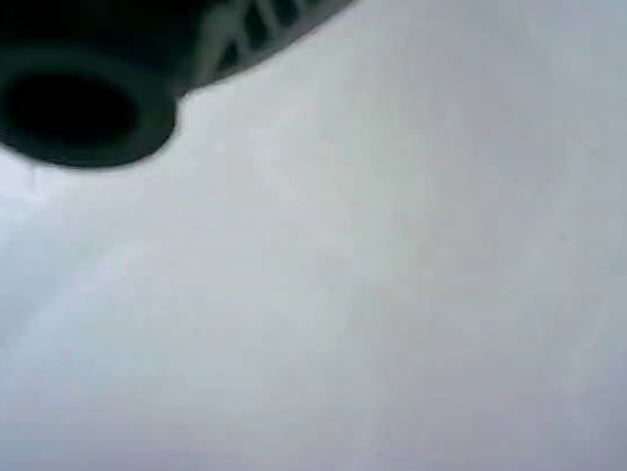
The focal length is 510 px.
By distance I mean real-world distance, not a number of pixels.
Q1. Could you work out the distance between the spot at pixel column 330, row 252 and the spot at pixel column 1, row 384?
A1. 16.5 cm

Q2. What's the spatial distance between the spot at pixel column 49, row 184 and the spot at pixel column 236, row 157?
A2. 7.5 cm

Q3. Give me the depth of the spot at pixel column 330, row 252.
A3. 20.8 cm

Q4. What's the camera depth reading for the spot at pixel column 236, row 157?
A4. 19.6 cm

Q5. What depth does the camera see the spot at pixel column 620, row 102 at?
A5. 18.2 cm

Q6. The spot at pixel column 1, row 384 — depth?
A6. 24.0 cm

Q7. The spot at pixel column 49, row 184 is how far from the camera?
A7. 20.4 cm

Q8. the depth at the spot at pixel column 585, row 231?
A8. 20.0 cm

